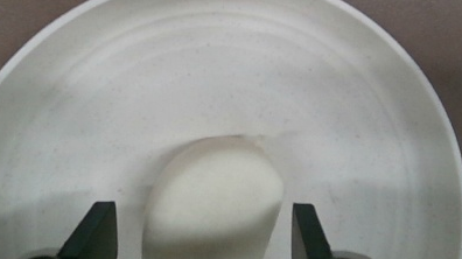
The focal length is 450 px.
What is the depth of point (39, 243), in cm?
16.8
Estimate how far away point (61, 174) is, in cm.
16.9
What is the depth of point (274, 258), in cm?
18.6
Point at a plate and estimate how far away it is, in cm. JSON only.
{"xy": [174, 60], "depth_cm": 17.5}
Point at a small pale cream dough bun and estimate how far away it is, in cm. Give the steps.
Position in the image: (216, 198)
Opposite edges: (147, 206), (265, 247)
Apparent size = sqrt((265 - 147)**2 + (247 - 206)**2) = 125 px
True size ~ 4.5 cm
Depth = focal length * true size / apparent size = 450 * 4.5 / 125 = 16.2 cm
